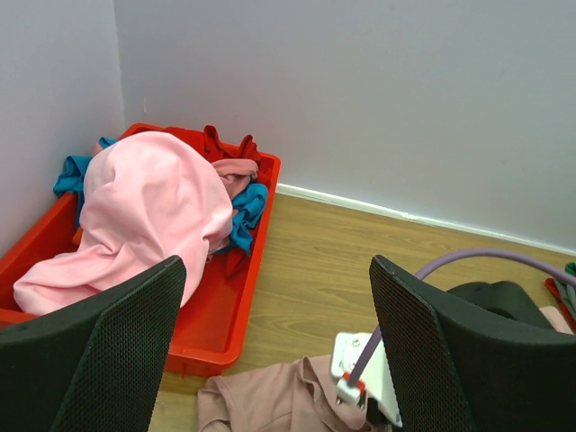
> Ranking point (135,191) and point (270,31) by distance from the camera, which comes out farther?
point (270,31)
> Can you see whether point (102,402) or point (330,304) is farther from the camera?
point (330,304)
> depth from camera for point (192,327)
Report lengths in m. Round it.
0.48 m
